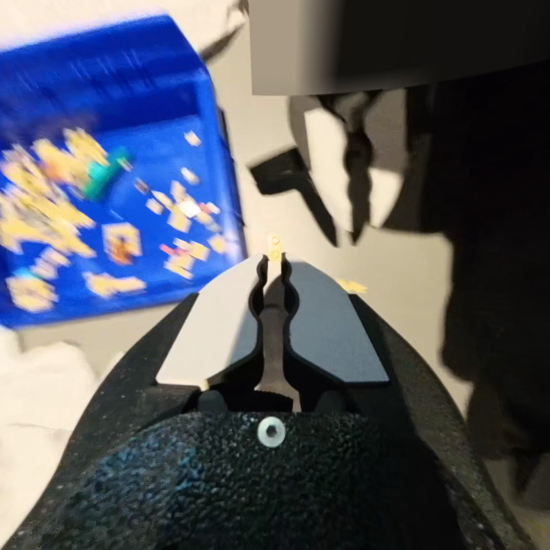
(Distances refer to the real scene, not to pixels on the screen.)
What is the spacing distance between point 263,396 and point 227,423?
250mm

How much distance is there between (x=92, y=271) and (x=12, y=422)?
17.1cm

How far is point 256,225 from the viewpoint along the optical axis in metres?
0.273

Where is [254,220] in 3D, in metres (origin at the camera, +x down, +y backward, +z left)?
(-0.065, -0.273, 0.025)

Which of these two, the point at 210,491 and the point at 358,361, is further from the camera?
the point at 358,361

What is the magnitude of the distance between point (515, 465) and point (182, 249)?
47.3 centimetres

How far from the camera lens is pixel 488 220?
243mm

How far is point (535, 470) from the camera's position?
0.278 metres

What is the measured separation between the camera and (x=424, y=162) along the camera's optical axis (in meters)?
0.265

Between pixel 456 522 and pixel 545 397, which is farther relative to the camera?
pixel 545 397

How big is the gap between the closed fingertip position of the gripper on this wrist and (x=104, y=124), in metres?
0.267

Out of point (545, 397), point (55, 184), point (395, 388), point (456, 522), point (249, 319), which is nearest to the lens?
point (456, 522)

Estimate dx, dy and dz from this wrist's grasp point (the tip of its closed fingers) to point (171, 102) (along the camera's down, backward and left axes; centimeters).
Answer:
(-17.0, -9.8, 10.7)

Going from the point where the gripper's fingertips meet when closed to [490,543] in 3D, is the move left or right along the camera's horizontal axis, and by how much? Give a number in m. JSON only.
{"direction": "right", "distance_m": 0.035}

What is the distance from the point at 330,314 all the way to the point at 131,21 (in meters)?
0.253

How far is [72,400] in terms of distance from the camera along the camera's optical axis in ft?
0.860

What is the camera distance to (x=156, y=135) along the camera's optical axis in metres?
0.269

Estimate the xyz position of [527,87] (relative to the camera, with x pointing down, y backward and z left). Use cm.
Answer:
(-15.3, -18.9, -20.7)

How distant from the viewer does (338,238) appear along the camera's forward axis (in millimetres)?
271

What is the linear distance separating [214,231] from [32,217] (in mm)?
210

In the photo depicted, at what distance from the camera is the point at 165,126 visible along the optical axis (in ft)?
0.880

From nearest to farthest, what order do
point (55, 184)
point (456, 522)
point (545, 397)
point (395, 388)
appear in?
point (456, 522) < point (395, 388) < point (545, 397) < point (55, 184)

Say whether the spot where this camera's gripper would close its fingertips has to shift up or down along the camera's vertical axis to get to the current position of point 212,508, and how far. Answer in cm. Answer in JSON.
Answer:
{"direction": "down", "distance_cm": 5.0}

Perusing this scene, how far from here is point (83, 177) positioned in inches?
10.43

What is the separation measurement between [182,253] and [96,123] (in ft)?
0.543

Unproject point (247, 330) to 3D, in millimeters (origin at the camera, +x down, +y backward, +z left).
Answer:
(19, -78, 9)

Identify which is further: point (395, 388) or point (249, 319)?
point (249, 319)
